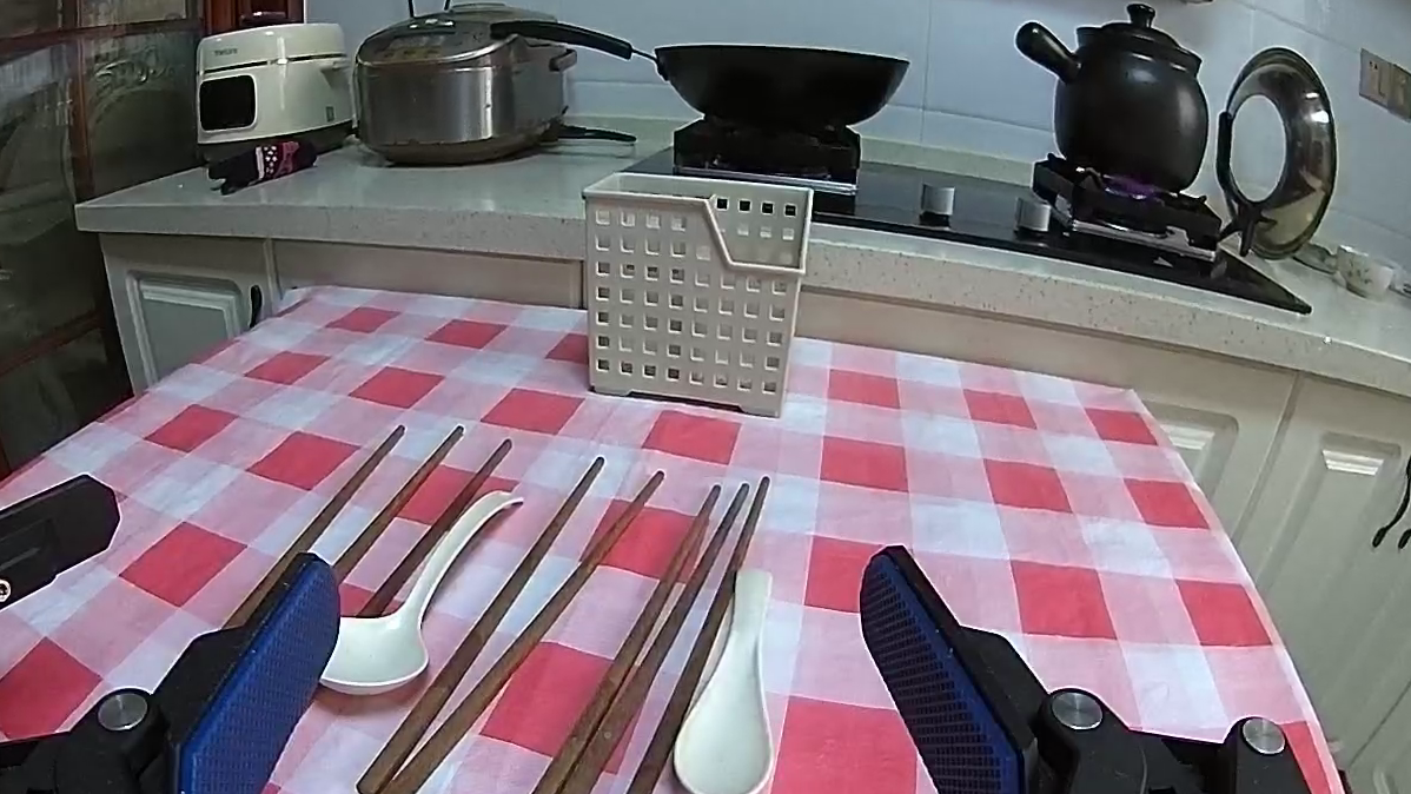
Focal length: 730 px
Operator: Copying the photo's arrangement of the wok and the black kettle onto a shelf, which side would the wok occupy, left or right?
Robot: left
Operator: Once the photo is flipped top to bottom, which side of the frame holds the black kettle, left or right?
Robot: right
